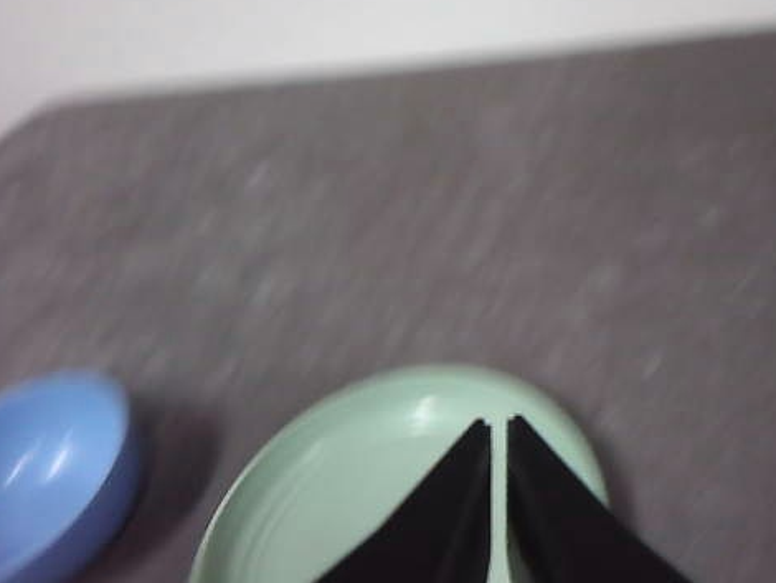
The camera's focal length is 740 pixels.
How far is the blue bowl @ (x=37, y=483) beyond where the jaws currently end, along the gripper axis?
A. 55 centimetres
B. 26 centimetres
B
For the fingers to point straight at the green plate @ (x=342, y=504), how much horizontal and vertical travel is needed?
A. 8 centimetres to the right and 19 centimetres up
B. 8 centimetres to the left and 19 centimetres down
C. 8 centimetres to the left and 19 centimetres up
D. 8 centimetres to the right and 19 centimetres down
B
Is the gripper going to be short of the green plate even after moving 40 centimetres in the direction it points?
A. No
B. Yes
A
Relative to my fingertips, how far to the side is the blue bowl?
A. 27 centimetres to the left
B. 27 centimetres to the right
A
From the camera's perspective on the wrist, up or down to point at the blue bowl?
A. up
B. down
B
